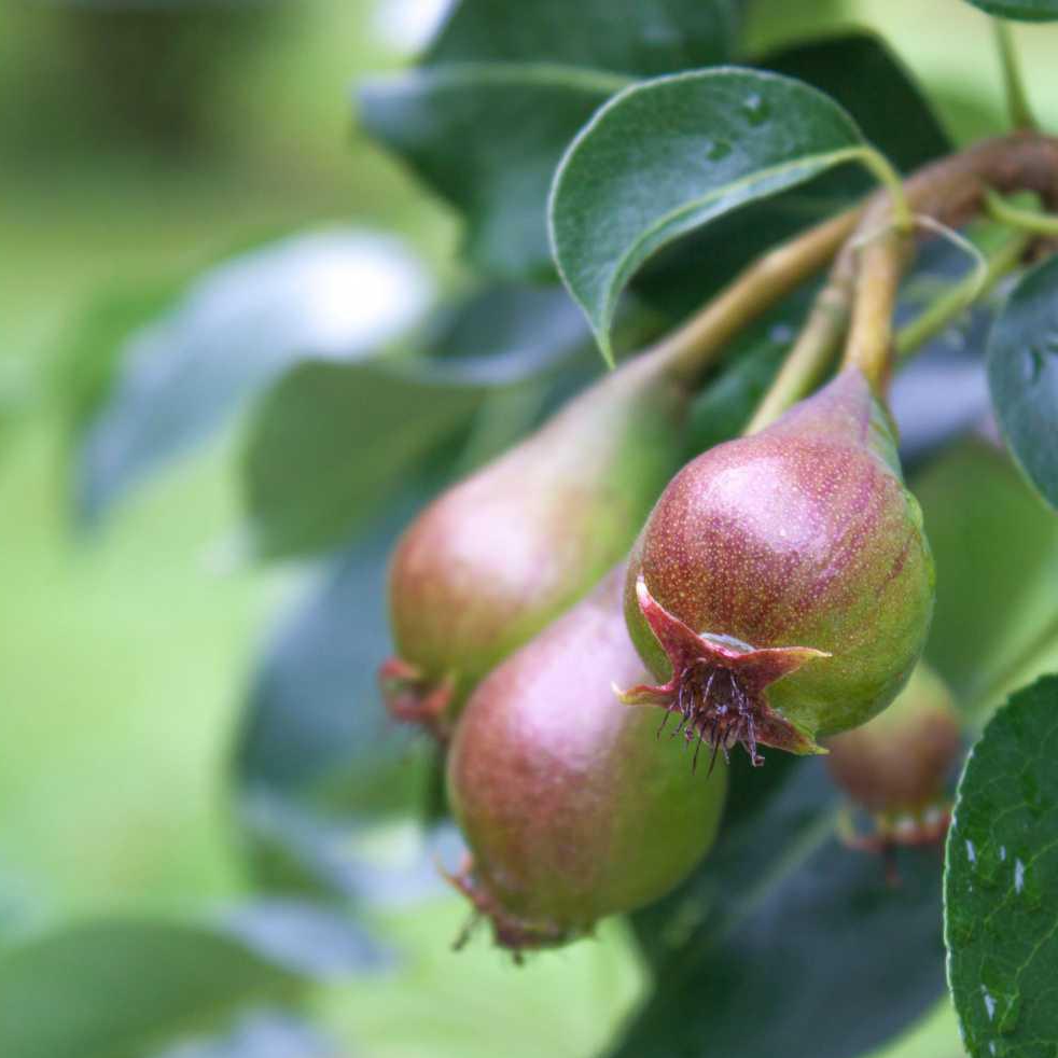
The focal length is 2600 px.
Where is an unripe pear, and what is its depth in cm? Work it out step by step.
Position in the image: (572, 784)
Edges: (568, 940), (611, 571)
Size in pixels = √((611 - 568)² + (940 - 571)²) = 371 px
Actual size ≈ 3.4 cm
Distance = focal length × actual size / size in pixels = 2600 × 3.4 / 371 = 23.8 cm
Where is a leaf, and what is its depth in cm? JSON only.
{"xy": [756, 977], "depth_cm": 30.5}
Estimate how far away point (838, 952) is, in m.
0.304
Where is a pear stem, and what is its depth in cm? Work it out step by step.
Position in the image: (752, 297)
Edges: (666, 367), (858, 209)
Size in pixels = √((858 - 666)² + (367 - 209)²) = 249 px
Actual size ≈ 2.5 cm
Distance = focal length × actual size / size in pixels = 2600 × 2.5 / 249 = 26.1 cm
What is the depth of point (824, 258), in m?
0.255
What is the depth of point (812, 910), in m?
0.308
